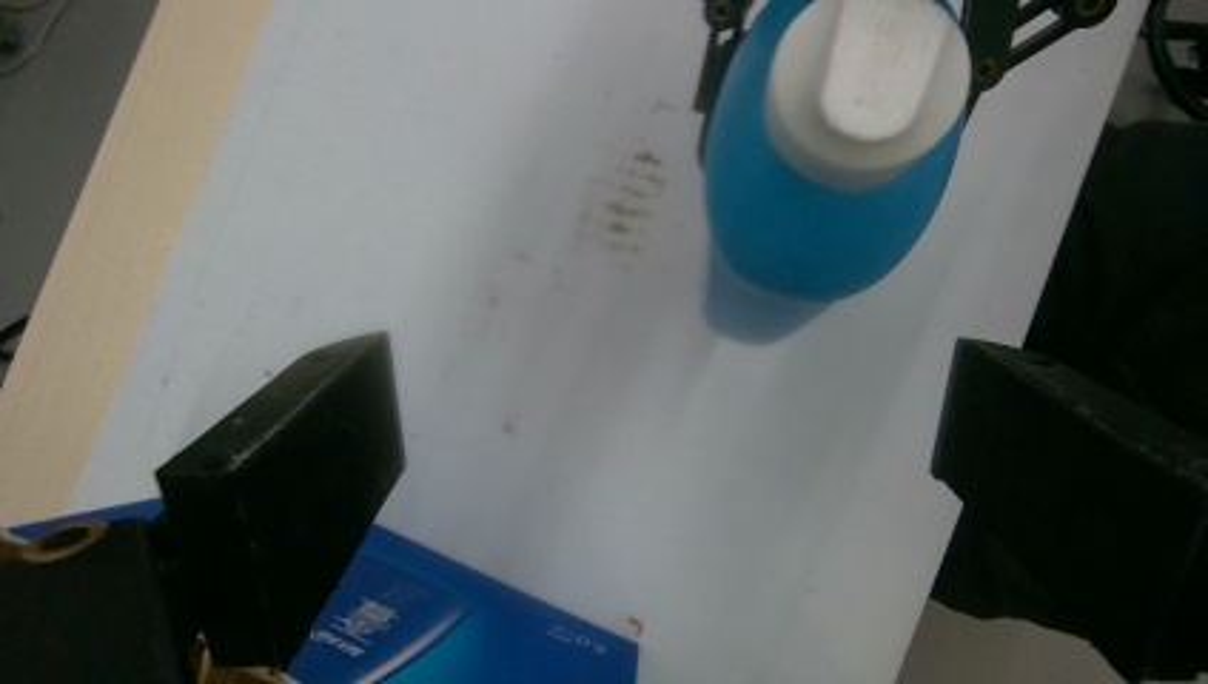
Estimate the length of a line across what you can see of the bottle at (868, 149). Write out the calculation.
Actual size ≈ 5.1 cm
Endpoints: (711, 127), (954, 162)
Size in the image = sqrt((954 - 711)^2 + (162 - 127)^2) = 246 px
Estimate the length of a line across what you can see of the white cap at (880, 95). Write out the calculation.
Actual size ≈ 3.3 cm
Endpoints: (767, 95), (967, 95)
Size in the image = 967 - 767 = 200 px
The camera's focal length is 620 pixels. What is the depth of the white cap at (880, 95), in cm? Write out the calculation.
Distance = focal length * actual size / size in the image = 620 * 3.3 / 200 = 10.2 cm
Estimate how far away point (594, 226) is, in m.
0.37
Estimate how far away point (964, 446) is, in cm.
9.0
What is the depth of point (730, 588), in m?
0.35
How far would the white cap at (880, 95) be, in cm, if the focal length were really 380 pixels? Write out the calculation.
Distance = focal length * actual size / size in the image = 380 * 3.3 / 200 = 6.3 cm
